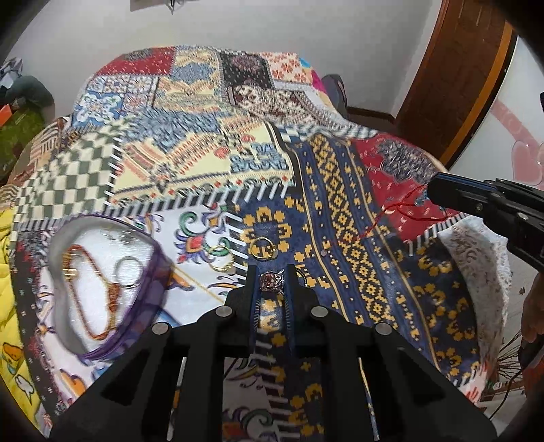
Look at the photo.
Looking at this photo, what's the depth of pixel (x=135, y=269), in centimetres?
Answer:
Approx. 10.9 cm.
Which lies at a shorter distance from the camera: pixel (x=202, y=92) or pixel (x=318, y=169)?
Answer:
Pixel (x=318, y=169).
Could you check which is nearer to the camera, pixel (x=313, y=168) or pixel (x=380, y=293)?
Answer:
Pixel (x=380, y=293).
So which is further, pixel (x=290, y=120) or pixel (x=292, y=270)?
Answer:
Pixel (x=290, y=120).
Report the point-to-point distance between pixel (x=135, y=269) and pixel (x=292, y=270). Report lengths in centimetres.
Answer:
Approx. 9.8 cm.
